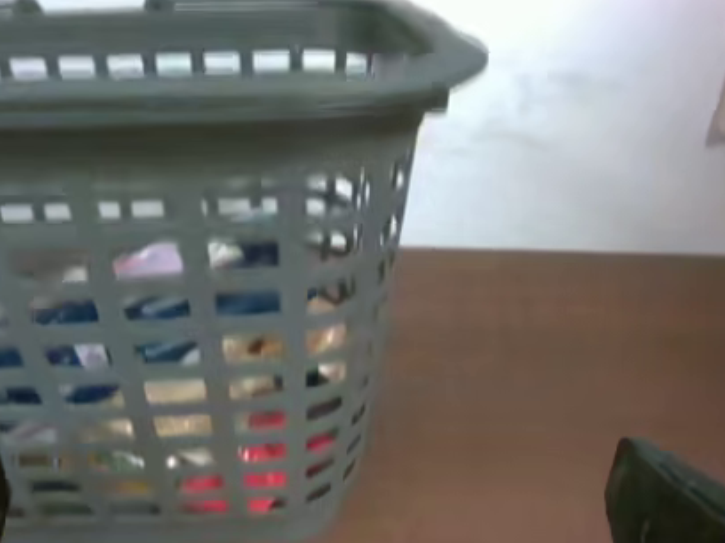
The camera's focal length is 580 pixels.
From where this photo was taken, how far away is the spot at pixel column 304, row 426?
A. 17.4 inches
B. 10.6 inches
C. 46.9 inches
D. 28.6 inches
B. 10.6 inches
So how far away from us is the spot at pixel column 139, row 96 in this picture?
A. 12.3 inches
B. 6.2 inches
B. 6.2 inches
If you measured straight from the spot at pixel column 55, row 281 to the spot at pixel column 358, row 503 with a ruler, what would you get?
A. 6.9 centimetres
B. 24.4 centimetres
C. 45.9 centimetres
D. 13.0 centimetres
B. 24.4 centimetres
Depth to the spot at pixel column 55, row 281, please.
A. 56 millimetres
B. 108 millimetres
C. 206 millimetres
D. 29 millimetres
C. 206 millimetres
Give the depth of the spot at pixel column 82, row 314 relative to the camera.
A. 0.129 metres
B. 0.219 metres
B. 0.219 metres
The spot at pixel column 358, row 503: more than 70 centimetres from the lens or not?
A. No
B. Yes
A. No
